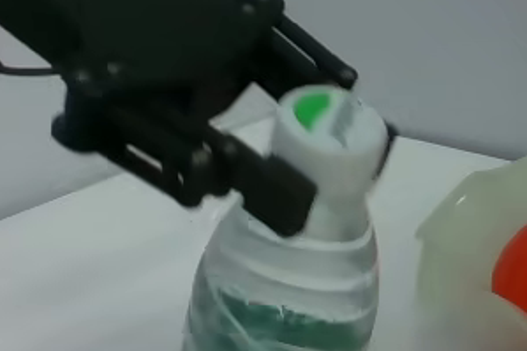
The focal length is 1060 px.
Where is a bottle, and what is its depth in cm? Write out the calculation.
Position in the image: (282, 306)
Edges: (190, 304), (368, 340)
Apparent size = √((368 - 190)² + (340 - 304)²) = 182 px
Actual size ≈ 5.7 cm
Distance from the camera = focal length × actual size / apparent size = 1060 × 5.7 / 182 = 33.2 cm
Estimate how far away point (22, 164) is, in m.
0.86
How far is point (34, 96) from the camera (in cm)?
86.0
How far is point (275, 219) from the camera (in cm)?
30.0
